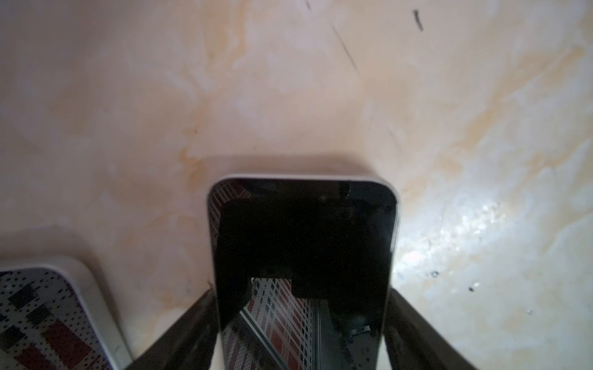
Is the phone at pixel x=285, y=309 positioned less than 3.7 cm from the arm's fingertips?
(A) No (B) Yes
B
